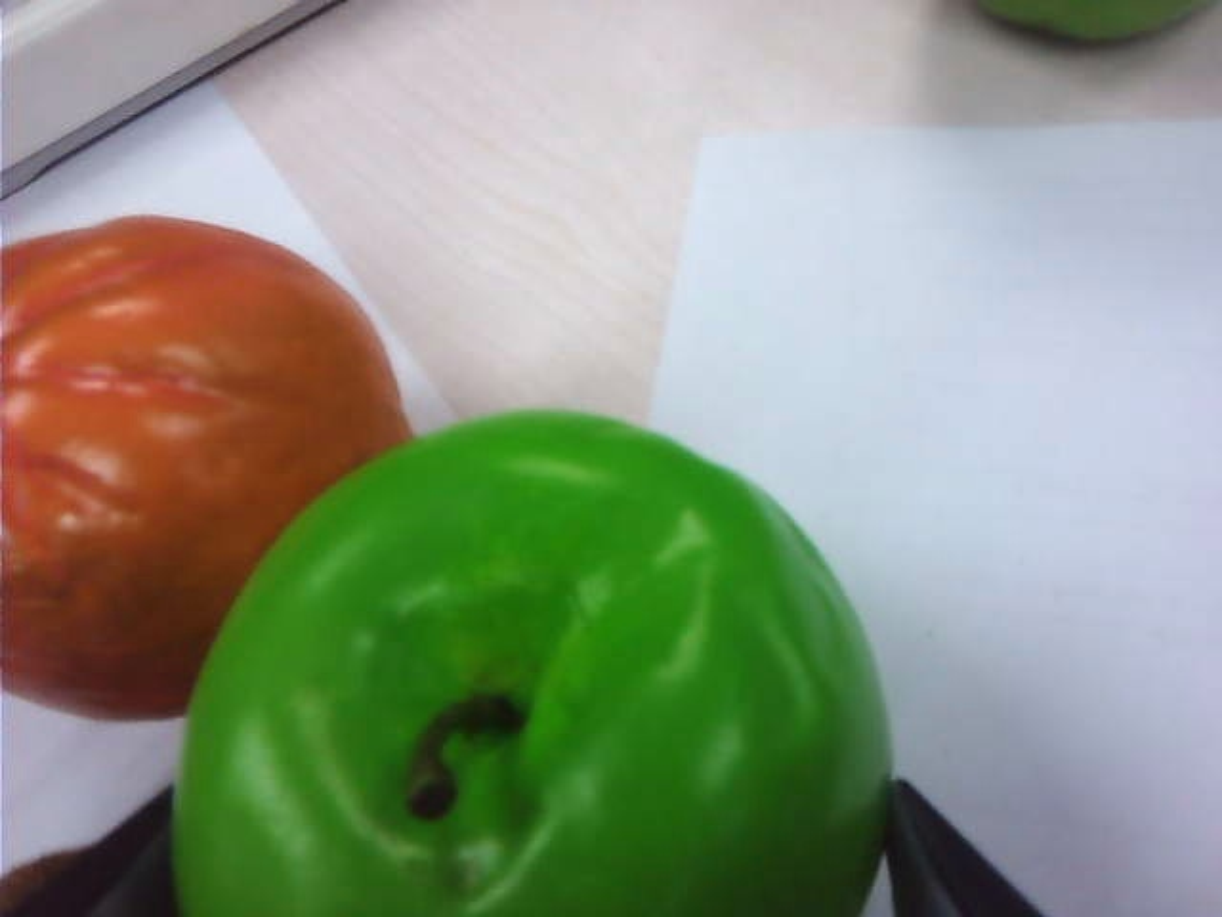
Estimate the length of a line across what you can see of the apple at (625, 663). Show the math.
Physical size ≈ 7.1 cm
Edge pixels: (207, 663), (873, 663)
Apparent size = 873 − 207 = 666 px
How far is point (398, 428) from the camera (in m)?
0.14
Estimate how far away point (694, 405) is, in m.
0.17
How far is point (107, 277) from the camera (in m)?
0.12
